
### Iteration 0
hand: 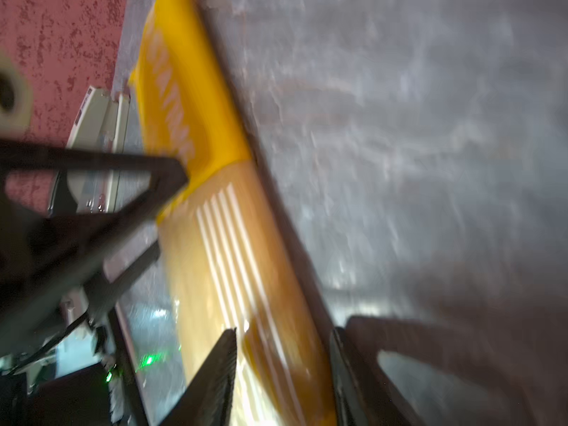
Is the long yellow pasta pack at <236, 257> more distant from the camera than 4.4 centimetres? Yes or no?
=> yes
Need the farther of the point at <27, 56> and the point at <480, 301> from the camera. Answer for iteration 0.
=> the point at <27, 56>

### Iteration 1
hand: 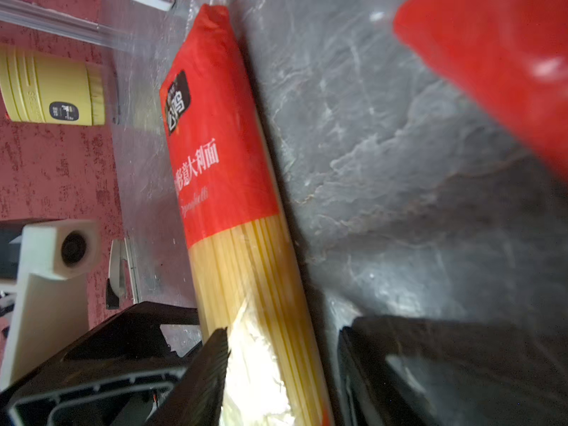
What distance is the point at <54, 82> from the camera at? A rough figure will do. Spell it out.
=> thirty-nine centimetres
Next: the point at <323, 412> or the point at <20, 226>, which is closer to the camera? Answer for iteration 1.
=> the point at <323, 412>
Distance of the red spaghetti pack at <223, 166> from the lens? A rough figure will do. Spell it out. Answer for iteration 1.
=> eleven centimetres

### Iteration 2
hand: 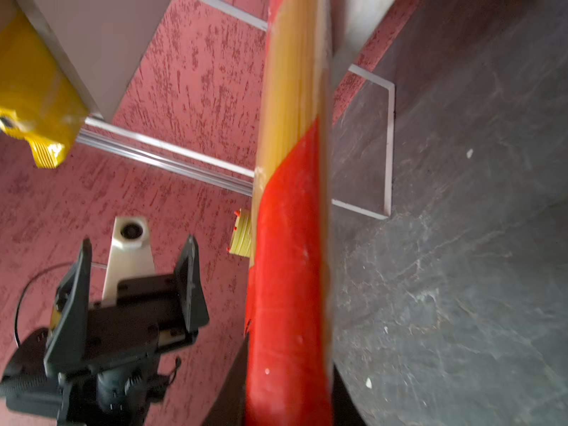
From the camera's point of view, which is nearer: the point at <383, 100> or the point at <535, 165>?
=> the point at <535, 165>
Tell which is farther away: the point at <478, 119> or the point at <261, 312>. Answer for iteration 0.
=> the point at <261, 312>
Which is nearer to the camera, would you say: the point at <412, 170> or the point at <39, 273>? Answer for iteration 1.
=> the point at <412, 170>

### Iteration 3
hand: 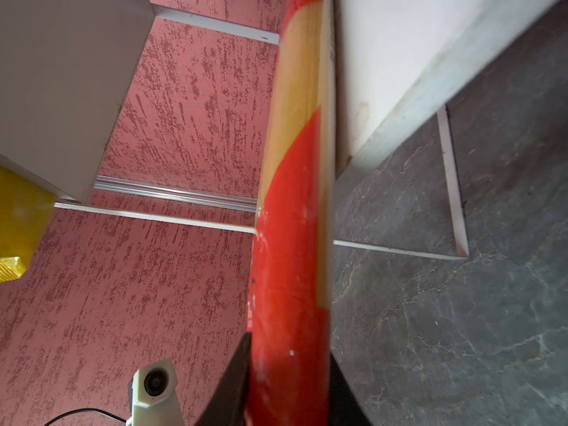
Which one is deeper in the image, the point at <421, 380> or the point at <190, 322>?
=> the point at <190, 322>

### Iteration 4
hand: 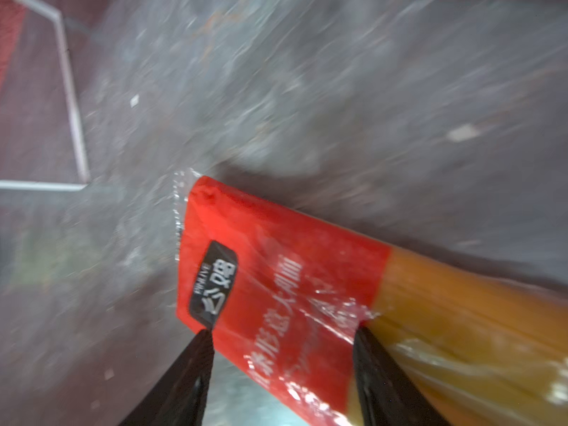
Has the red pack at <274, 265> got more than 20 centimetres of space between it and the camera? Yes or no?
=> no
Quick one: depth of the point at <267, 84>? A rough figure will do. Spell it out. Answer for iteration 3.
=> forty-five centimetres
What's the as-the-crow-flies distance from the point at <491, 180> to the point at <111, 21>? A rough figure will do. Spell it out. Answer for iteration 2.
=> thirty-three centimetres

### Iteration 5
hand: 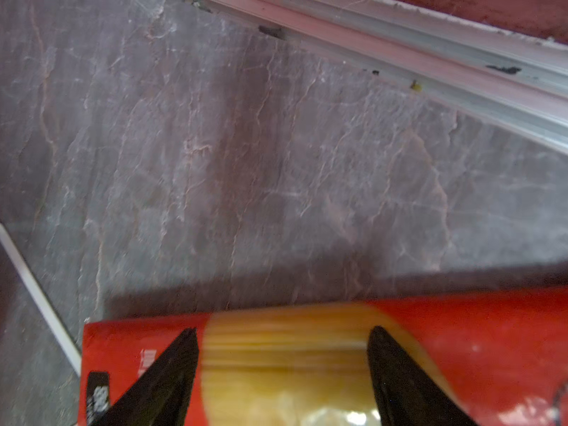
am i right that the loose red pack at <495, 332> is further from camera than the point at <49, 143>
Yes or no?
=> no
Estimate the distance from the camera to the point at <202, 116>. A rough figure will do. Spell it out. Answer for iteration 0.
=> thirteen centimetres
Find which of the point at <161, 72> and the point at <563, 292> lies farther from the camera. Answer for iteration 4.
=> the point at <161, 72>
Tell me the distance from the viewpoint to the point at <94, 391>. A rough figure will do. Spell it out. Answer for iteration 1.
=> eleven centimetres
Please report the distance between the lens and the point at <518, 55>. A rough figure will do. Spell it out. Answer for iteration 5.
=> eleven centimetres
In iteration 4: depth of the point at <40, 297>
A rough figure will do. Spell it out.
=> thirty-two centimetres
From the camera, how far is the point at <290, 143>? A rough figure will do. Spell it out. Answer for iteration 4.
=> thirteen centimetres
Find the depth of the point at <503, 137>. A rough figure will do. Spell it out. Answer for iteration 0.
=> seven centimetres
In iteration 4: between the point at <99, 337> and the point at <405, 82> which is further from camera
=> the point at <99, 337>
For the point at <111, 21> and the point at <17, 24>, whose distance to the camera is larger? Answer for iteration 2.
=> the point at <111, 21>
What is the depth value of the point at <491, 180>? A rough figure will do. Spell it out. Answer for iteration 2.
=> twenty centimetres
